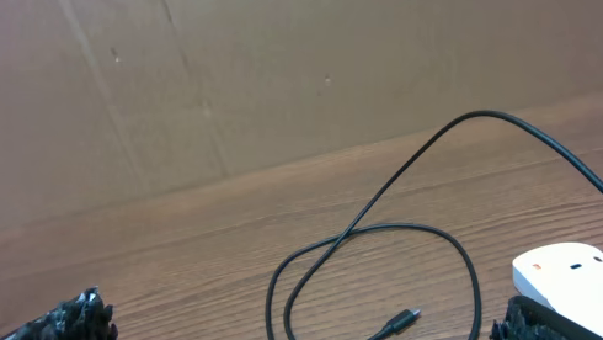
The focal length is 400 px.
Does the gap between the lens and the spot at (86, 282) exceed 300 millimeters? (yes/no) Yes.
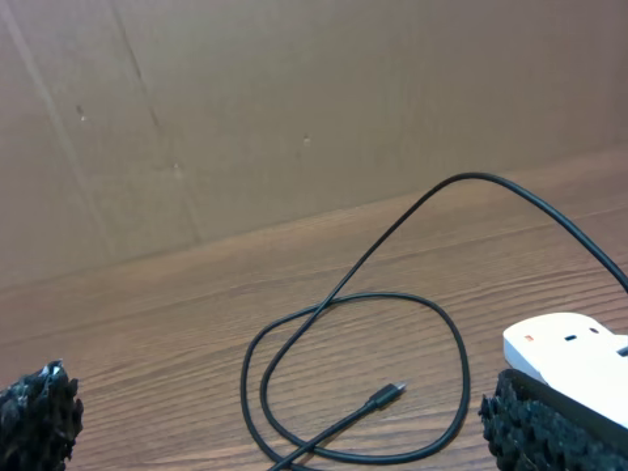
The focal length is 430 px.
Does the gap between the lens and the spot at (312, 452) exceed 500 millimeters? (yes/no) No.
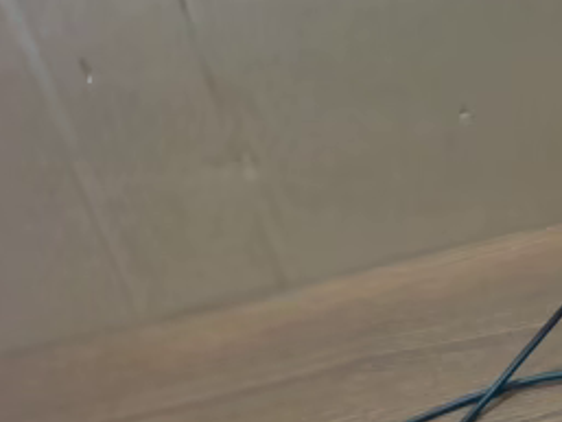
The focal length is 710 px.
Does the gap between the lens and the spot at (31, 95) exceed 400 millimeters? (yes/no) Yes.
